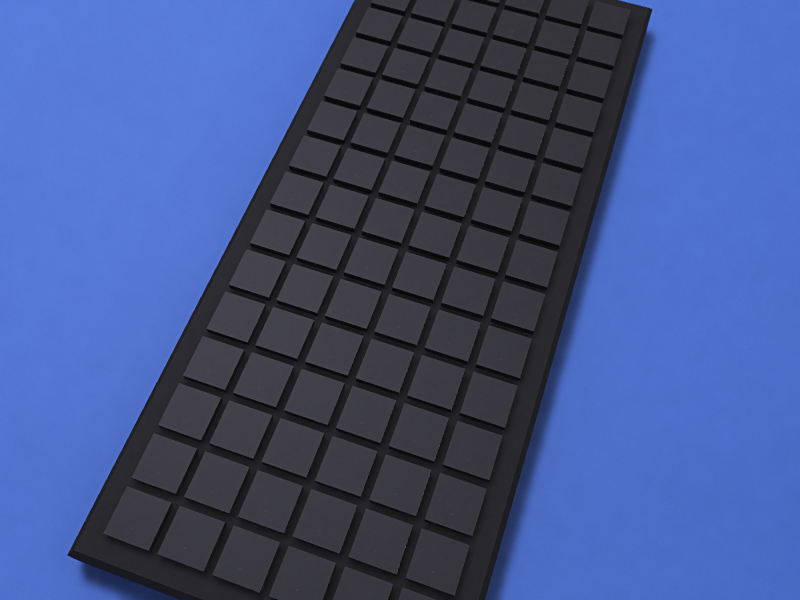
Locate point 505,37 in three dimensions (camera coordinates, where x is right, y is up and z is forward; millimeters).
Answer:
(46, 115, 355)

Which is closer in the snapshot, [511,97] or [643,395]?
[643,395]

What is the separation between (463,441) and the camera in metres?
0.273

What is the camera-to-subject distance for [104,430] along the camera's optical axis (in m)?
0.291

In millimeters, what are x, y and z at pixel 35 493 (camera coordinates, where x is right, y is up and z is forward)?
(-126, -67, 280)

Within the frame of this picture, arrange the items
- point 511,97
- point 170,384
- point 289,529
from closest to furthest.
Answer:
point 289,529 → point 170,384 → point 511,97

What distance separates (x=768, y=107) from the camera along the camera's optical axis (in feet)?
1.183

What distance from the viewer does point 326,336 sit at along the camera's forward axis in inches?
11.40

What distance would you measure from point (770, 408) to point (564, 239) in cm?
9.7

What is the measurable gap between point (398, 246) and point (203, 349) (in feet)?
0.269

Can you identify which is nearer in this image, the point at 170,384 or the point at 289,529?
the point at 289,529

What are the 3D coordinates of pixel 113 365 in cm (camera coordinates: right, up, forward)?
(-10.7, -2.4, 30.2)

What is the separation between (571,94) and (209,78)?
0.160m

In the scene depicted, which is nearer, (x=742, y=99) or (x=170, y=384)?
(x=170, y=384)

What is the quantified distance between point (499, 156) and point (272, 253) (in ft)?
0.324

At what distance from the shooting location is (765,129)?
35.5cm

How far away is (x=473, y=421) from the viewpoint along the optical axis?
0.279 metres

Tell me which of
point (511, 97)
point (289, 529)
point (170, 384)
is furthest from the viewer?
point (511, 97)

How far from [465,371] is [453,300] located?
0.027 metres

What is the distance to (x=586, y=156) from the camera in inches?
12.86

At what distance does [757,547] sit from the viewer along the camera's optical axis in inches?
10.80

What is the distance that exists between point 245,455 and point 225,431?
1.1 cm

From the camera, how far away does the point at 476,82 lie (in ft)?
1.127
